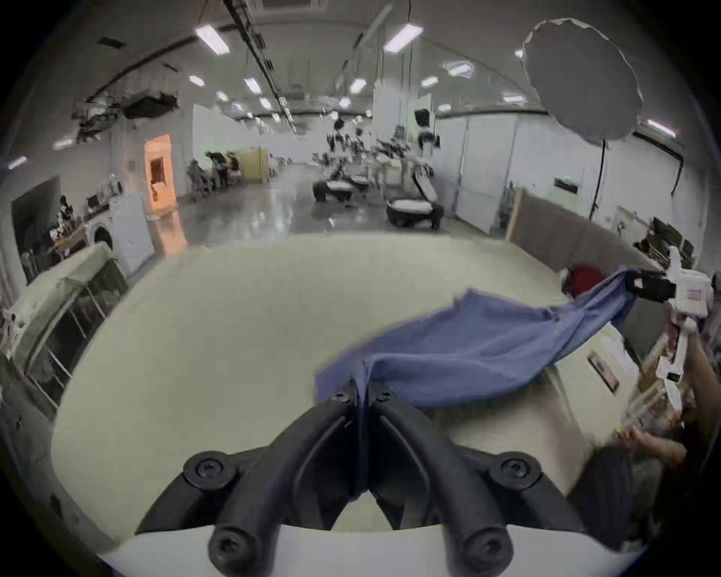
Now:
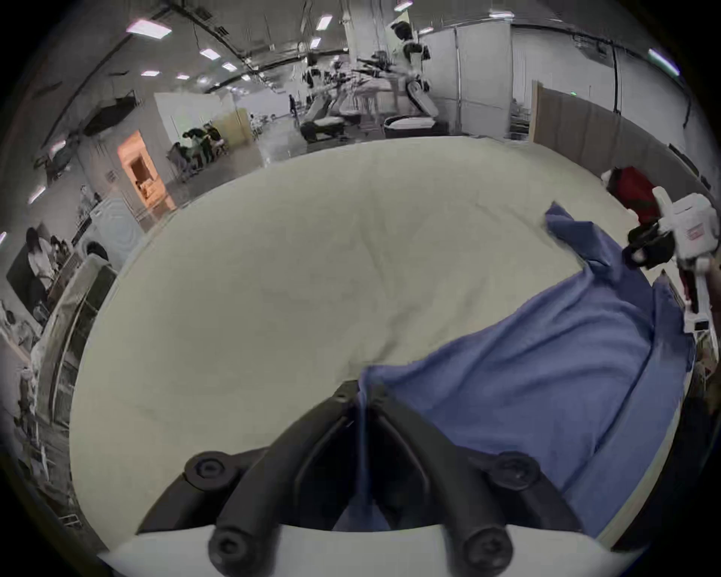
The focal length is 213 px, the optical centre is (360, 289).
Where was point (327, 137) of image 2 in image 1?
[335, 200]
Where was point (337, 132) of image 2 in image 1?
[344, 197]
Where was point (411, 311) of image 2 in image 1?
hidden
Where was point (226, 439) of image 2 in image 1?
[264, 427]
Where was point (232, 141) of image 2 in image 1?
[248, 176]
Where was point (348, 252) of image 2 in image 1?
[345, 334]
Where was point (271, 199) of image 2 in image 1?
[292, 275]
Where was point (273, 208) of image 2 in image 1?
[295, 285]
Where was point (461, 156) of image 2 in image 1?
[437, 262]
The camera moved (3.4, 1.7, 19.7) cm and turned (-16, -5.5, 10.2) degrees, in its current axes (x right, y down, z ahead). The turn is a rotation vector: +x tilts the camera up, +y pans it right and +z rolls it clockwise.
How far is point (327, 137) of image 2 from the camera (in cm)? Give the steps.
Match in image 1: (335, 200)
Lens distortion: too large to triangulate
Depth by eye ≈ 276.9 cm
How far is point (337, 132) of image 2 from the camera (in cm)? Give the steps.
Match in image 1: (344, 197)
Lens distortion: too large to triangulate
Depth by eye ≈ 272.1 cm
